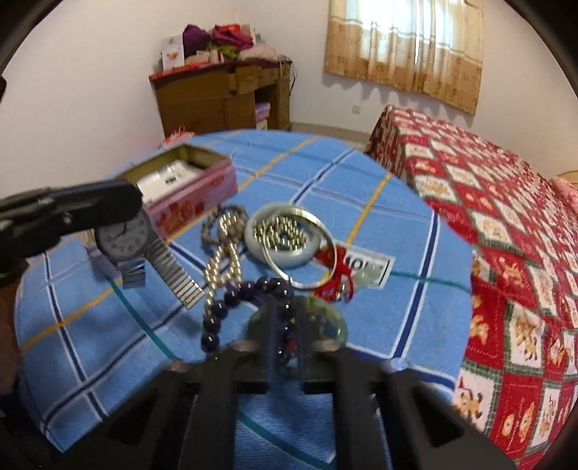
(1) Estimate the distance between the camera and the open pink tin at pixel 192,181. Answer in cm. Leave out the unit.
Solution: 21.3
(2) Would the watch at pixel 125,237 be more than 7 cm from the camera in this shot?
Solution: Yes
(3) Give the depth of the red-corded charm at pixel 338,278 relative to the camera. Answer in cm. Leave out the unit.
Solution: 17.4
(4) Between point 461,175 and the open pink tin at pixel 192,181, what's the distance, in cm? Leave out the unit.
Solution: 50.1
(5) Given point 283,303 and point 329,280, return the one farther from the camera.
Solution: point 329,280
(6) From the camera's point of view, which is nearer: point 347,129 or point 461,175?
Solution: point 461,175
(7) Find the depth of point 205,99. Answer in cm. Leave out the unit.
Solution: 100.2
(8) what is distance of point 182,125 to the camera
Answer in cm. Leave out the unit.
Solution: 116.3
